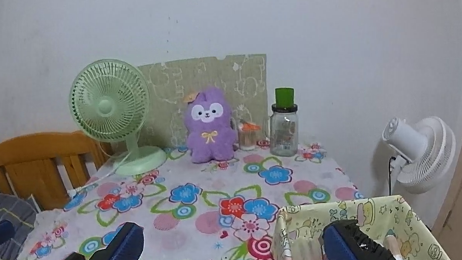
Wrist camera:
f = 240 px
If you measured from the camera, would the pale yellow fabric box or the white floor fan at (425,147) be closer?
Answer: The pale yellow fabric box
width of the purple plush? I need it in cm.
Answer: 12.4 centimetres
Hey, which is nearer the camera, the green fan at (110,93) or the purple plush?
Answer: The green fan
